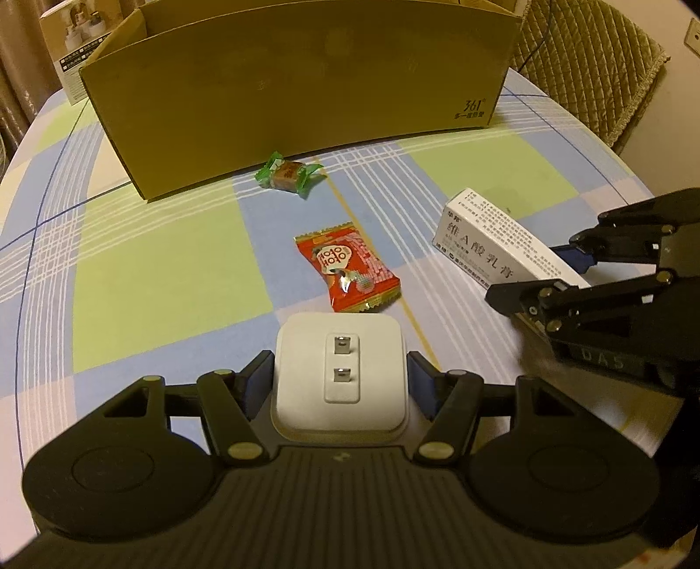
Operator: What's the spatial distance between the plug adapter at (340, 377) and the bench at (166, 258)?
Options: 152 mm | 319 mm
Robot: 152 mm
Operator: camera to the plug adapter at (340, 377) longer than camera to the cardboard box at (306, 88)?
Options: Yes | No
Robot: No
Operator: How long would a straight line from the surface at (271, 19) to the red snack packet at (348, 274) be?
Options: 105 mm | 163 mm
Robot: 163 mm
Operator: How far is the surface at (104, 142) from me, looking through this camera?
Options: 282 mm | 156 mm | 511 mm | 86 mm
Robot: 282 mm
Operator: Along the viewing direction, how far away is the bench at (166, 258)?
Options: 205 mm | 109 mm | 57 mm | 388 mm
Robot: 205 mm
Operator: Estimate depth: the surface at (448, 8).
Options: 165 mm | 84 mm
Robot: 165 mm
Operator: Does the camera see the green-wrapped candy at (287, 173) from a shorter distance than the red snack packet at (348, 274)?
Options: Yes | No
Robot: No
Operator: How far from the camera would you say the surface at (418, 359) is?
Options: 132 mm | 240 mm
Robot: 132 mm
